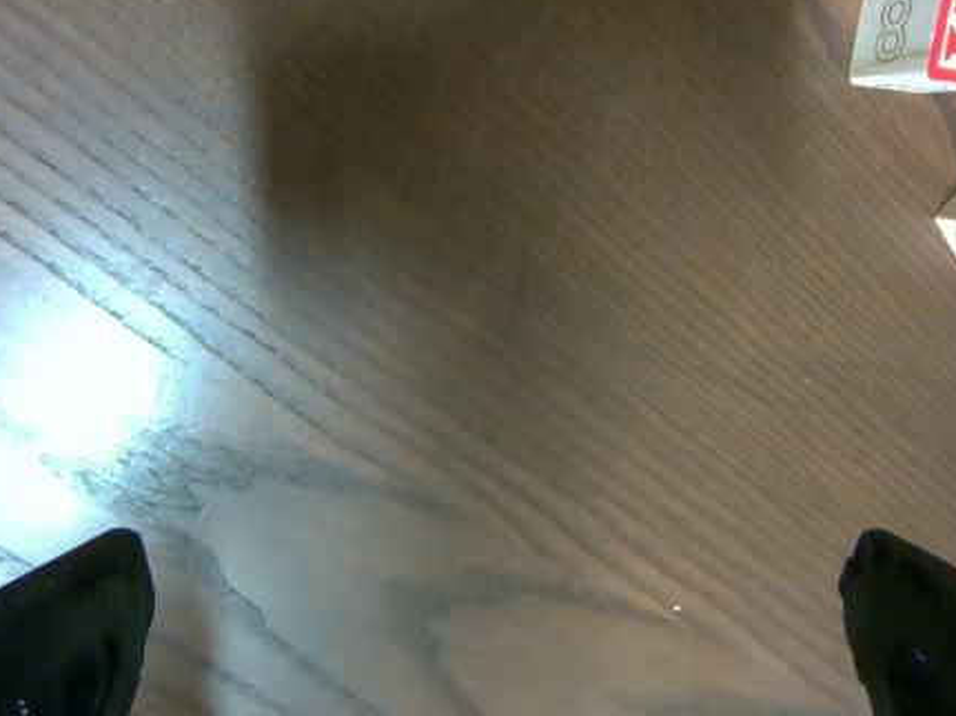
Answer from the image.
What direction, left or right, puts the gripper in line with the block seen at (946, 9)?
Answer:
right
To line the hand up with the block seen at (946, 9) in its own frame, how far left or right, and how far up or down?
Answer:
12.4 centimeters right, 6.2 centimeters up
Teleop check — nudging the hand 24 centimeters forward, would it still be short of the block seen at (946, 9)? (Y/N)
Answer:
N
